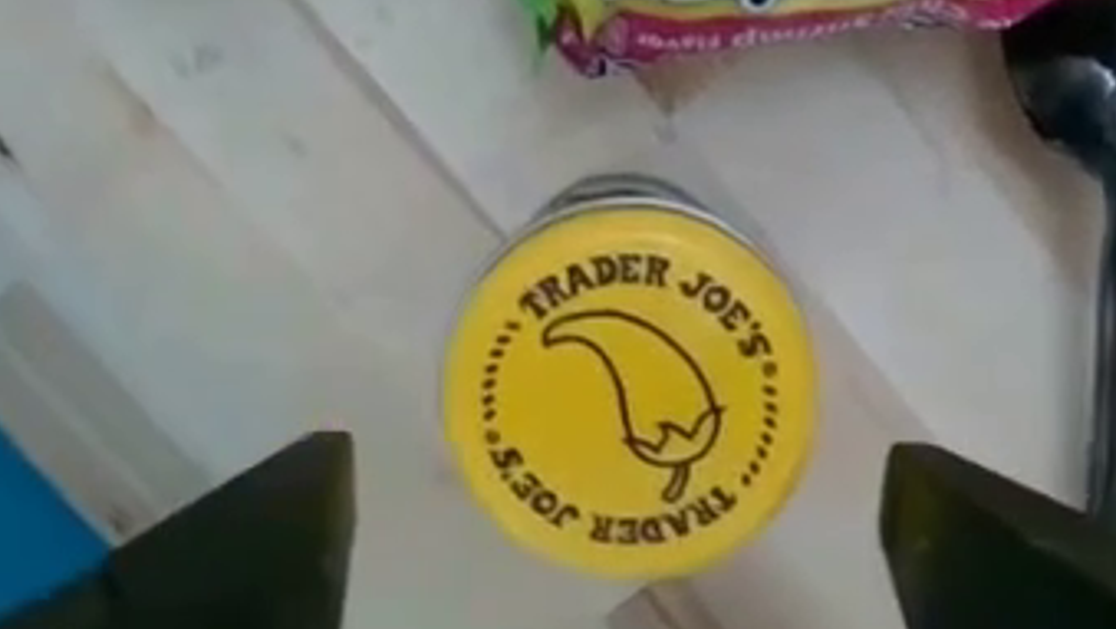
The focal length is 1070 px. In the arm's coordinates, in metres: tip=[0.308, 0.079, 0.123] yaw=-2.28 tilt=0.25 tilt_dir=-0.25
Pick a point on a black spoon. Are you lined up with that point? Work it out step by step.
Black spoon: pixel (1114, 133)
Where the gripper would land: (632, 423)
Gap right in the image ≈ 0.093 m
Gap up in the image ≈ 0.039 m
Image right, in the arm's axes = (cos(yaw), sin(yaw)) = (cos(-2.28), sin(-2.28)) = (-0.651, -0.759)
Image up, in the arm's axes = (-sin(yaw), cos(yaw)) = (0.759, -0.651)
Move = gap right · image right + gap up · image up = 0.093 · (-0.651, -0.759) + 0.039 · (0.759, -0.651) = (-0.031, -0.096) m
Target = tip + move = (0.308, 0.079) + (-0.031, -0.096) = (0.277, -0.017) m
Length of the move = √((-0.031)² + (-0.096)²) = 0.101 m
Lined up (within 0.02 m)? 0.101 ≥ 0.02, so no
